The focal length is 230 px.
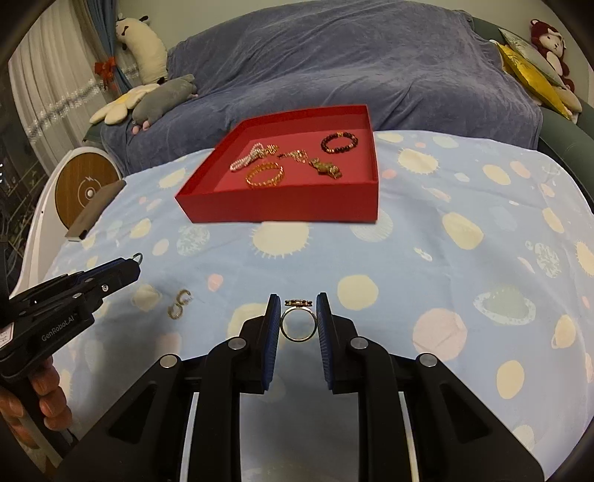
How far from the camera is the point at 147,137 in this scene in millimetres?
890

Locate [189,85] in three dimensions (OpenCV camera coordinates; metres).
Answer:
(-0.647, -0.932, 1.021)

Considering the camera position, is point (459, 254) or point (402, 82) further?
point (402, 82)

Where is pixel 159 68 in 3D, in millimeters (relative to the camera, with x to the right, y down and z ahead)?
(-1051, -1317, 1125)

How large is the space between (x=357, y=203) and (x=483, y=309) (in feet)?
0.511

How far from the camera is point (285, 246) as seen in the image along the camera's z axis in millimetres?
232

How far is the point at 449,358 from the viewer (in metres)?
0.128

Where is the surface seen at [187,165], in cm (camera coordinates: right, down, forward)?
(-23.0, -15.9, 42.2)

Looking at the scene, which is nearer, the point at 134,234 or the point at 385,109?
the point at 134,234

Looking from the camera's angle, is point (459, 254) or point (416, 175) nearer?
point (459, 254)

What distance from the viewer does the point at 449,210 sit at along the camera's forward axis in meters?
0.212

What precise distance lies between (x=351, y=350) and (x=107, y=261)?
1.310ft

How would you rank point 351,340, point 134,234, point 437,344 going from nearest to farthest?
point 351,340
point 437,344
point 134,234

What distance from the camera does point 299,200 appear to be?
0.224 metres

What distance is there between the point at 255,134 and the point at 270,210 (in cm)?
25.6

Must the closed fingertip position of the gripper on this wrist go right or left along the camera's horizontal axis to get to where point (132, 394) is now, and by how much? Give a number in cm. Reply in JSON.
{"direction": "left", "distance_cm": 5.0}

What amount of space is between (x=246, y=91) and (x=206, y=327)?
1.000 m

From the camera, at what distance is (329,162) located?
1.033ft

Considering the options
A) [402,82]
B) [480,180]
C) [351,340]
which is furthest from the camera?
[402,82]

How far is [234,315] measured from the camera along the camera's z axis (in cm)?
19.2

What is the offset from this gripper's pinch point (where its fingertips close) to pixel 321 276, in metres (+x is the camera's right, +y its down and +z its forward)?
(0.021, -0.005, 0.072)

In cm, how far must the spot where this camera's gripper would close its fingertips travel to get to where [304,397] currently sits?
7.6

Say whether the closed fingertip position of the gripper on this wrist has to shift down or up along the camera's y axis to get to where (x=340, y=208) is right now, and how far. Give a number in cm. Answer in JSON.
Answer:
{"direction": "up", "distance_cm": 6.8}

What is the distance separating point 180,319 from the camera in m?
0.197

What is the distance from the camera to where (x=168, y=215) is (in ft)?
1.051

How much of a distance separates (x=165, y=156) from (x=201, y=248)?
0.944 m

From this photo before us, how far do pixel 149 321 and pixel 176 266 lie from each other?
7.4 centimetres
